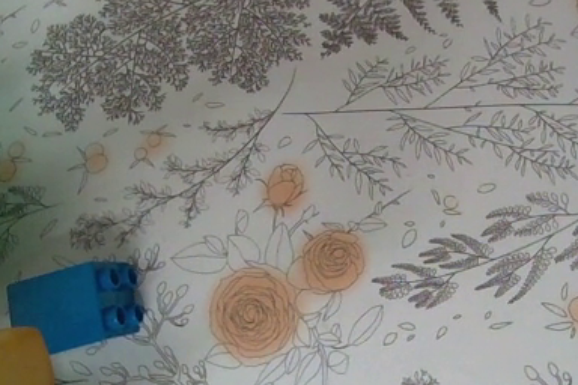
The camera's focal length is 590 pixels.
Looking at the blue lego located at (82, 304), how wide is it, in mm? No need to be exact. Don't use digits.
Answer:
thirty-two millimetres
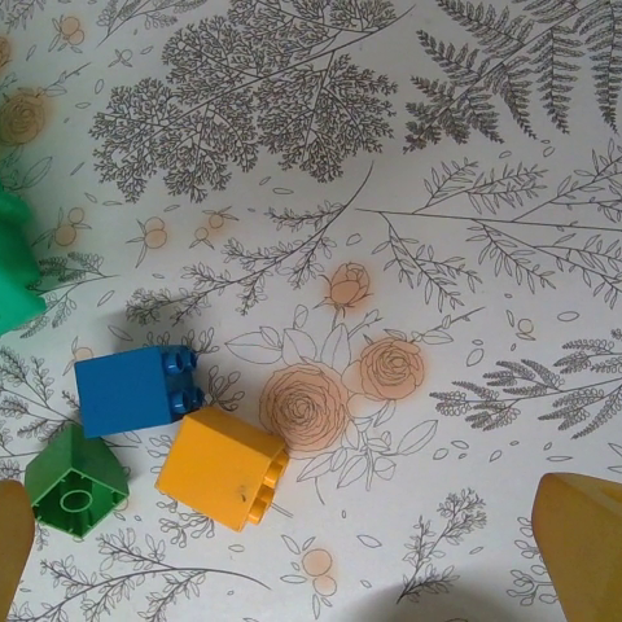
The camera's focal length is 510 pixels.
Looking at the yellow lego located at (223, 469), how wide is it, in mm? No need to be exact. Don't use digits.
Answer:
forty-six millimetres
